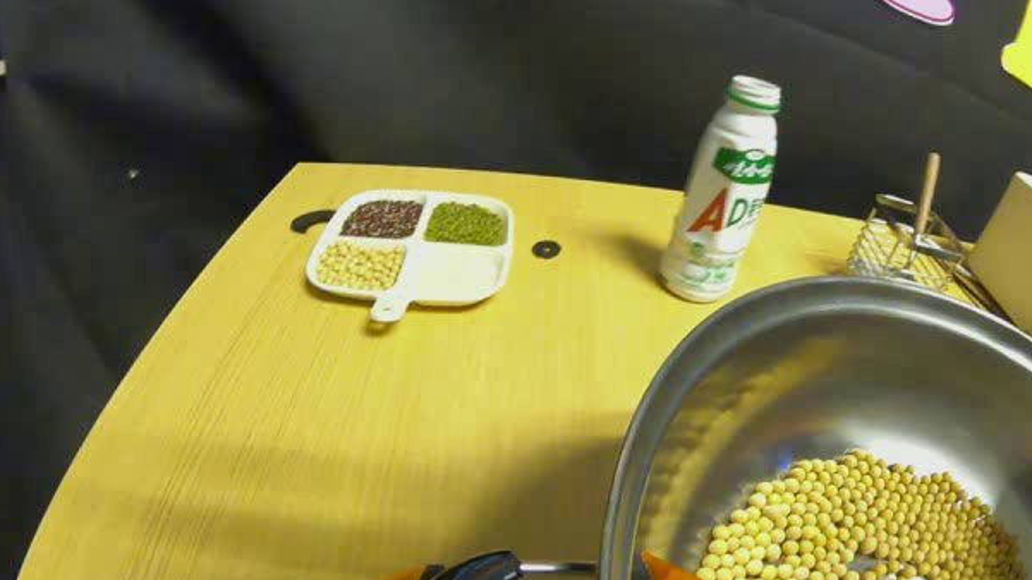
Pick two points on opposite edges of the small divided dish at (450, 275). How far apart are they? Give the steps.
Actual span ≈ 15.9 cm
Edges: (309, 255), (510, 255)
Span in the image = 510 − 309 = 201 px
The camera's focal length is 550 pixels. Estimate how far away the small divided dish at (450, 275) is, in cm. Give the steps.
Depth = focal length × actual span ÷ span in the image = 550 × 15.9 ÷ 201 = 43.5 cm
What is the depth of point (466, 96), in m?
0.57
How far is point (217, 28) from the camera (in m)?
0.45
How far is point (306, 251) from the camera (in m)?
0.44
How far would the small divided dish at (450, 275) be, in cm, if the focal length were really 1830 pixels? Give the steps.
Depth = focal length × actual span ÷ span in the image = 1830 × 15.9 ÷ 201 = 144.8 cm
